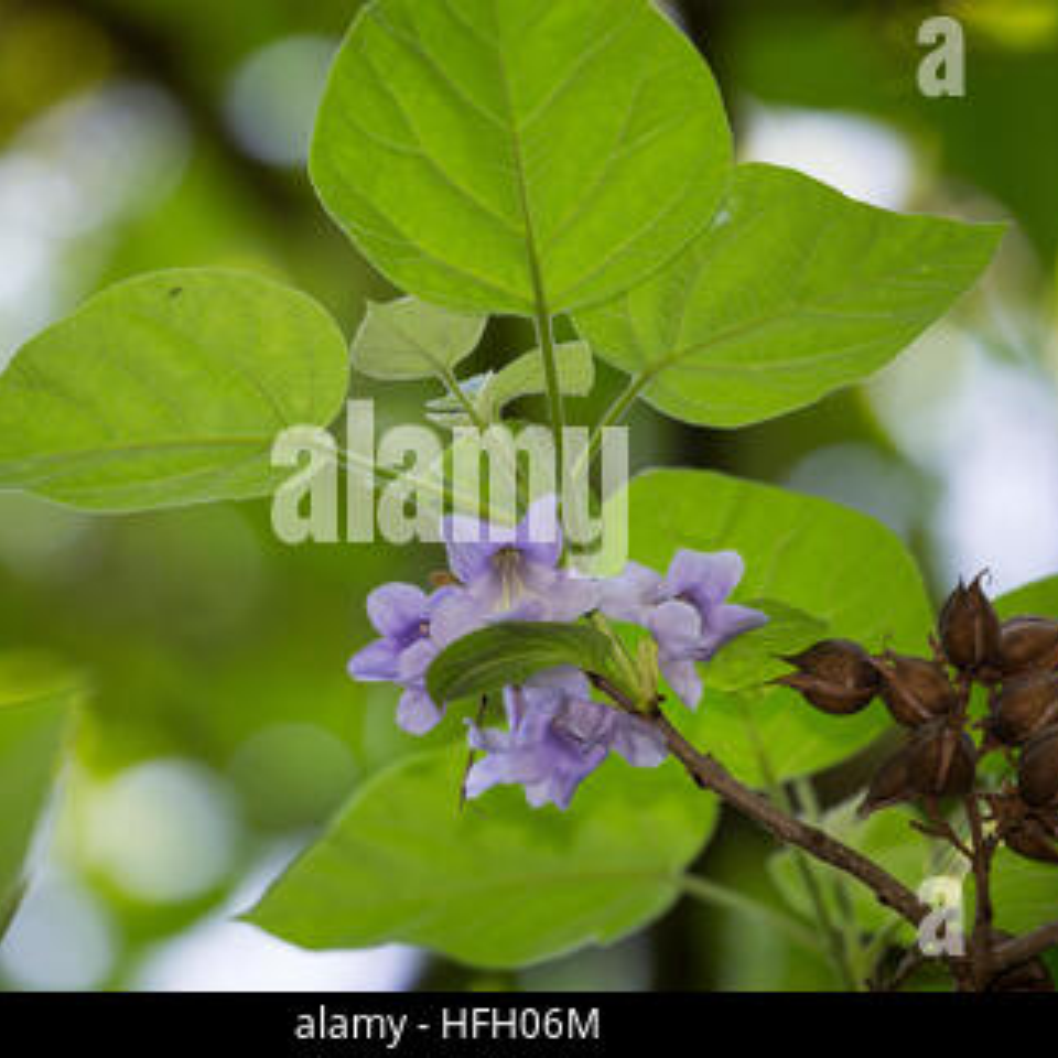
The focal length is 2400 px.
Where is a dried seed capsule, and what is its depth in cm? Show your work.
Pixel: (834, 676)
Edges: (785, 659), (877, 686)
Size in pixels = sqrt((877 - 785)^2 + (686 - 659)^2) = 96 px
Actual size ≈ 2.4 cm
Distance = focal length * actual size / size in pixels = 2400 * 2.4 / 96 = 60.0 cm
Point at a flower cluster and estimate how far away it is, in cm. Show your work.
Pixel: (550, 695)
Edges: (352, 659), (765, 619)
Size in pixels = sqrt((765 - 352)^2 + (659 - 619)^2) = 415 px
Actual size ≈ 10.4 cm
Distance = focal length * actual size / size in pixels = 2400 * 10.4 / 415 = 60.1 cm
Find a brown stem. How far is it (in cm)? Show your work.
Pixel: (791, 824)
Edges: (652, 722), (924, 917)
Size in pixels = sqrt((924 - 652)^2 + (917 - 722)^2) = 335 px
Actual size ≈ 7.8 cm
Distance = focal length * actual size / size in pixels = 2400 * 7.8 / 335 = 55.9 cm
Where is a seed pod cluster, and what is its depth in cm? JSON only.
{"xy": [950, 725], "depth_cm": 58.5}
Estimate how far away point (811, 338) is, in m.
0.665
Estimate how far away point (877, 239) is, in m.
0.649
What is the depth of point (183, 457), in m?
0.656
